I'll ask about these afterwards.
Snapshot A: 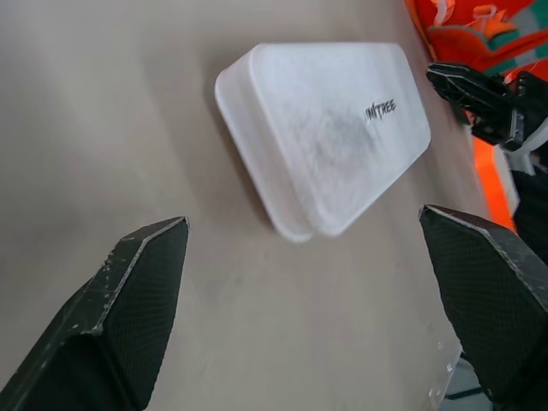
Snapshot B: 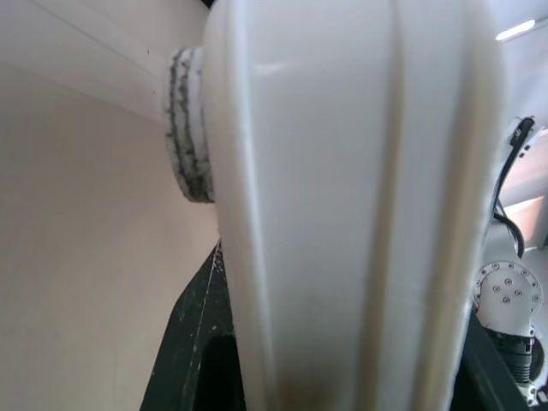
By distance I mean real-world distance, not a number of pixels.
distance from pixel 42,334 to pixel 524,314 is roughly 34.9cm
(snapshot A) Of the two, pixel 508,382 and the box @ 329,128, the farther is the box @ 329,128.
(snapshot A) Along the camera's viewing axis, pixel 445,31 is 38.2cm out.
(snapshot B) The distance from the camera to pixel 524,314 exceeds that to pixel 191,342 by 22.9cm.
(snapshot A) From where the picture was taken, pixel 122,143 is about 11.8cm away.
